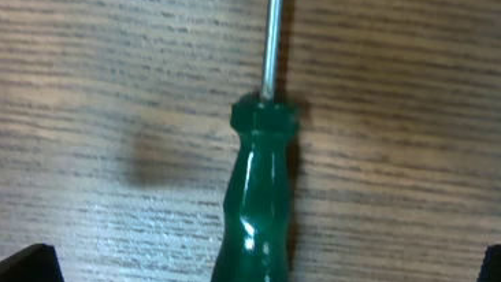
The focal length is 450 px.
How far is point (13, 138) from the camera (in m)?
0.117
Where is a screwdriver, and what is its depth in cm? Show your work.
Location: (249, 277)
Edges: (232, 106), (296, 110)
Apparent size = √((296 - 232)² + (110 - 106)²) = 64 px
True size ≈ 1.4 cm
Distance from the camera = focal length · true size / apparent size = 450 · 1.4 / 64 = 9.8 cm
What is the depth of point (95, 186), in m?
0.119
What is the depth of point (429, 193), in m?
0.113
